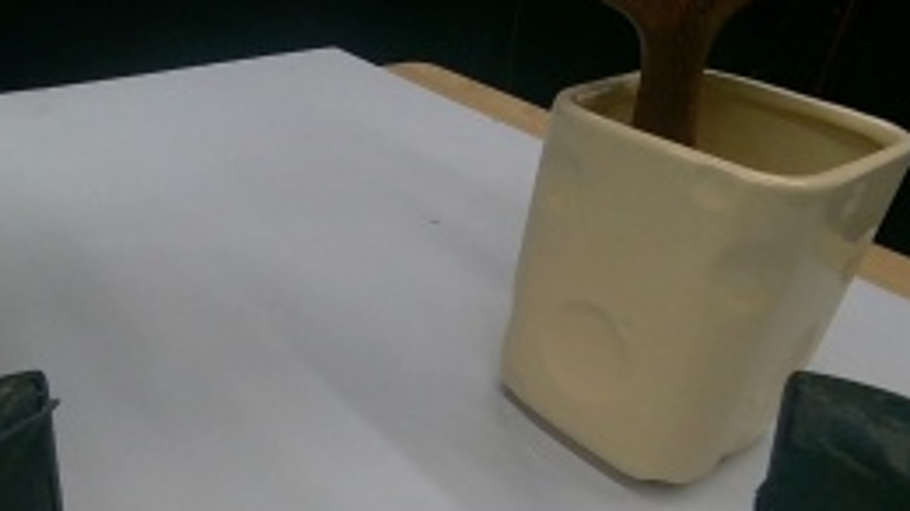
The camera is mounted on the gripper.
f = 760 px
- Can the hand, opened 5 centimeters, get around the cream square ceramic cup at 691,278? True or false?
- false
